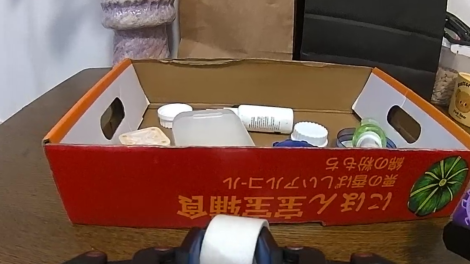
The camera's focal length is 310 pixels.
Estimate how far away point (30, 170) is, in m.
0.276
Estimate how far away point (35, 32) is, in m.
0.606
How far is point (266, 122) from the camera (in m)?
0.341
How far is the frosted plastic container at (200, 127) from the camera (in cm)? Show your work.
Real span ≈ 6.5 cm
Edge pixels: (172, 127), (245, 127)
Apparent span = 245 - 172 = 73 px
Depth = focal length · real span / apparent span = 310 · 6.5 / 73 = 27.6 cm
